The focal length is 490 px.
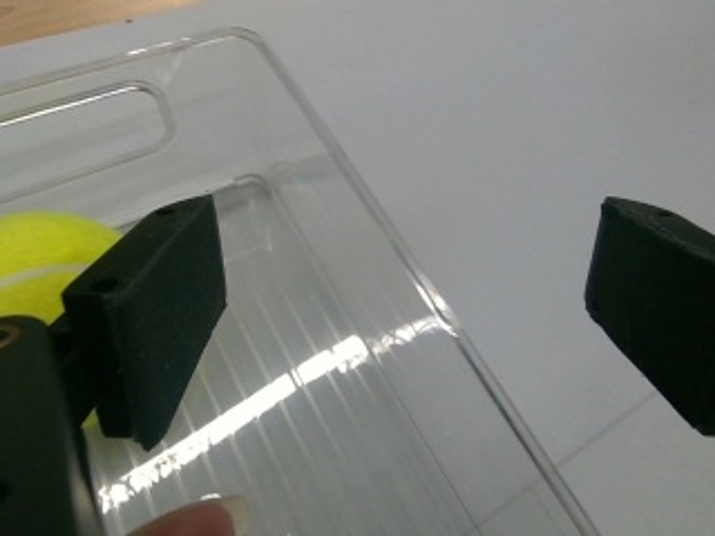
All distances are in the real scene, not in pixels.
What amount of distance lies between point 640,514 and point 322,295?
0.14 meters

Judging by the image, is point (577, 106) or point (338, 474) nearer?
point (338, 474)

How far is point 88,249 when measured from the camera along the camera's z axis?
5.22 inches

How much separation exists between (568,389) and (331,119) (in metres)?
0.16

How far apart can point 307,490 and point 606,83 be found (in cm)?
27.1

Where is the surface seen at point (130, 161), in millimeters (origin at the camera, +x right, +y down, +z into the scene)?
(-99, -46, 214)

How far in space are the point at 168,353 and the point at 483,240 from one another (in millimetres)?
162

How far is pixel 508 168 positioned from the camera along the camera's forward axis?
9.31 inches

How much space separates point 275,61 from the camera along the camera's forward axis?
9.93 inches

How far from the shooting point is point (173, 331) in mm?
83

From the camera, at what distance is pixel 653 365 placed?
84mm

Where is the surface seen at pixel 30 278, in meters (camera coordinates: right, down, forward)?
(-0.083, 0.003, 0.125)

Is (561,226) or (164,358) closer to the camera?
(164,358)

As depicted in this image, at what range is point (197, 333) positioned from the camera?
92mm

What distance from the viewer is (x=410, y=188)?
223mm

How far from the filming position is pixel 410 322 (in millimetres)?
191

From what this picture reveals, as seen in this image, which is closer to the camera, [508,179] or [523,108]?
[508,179]
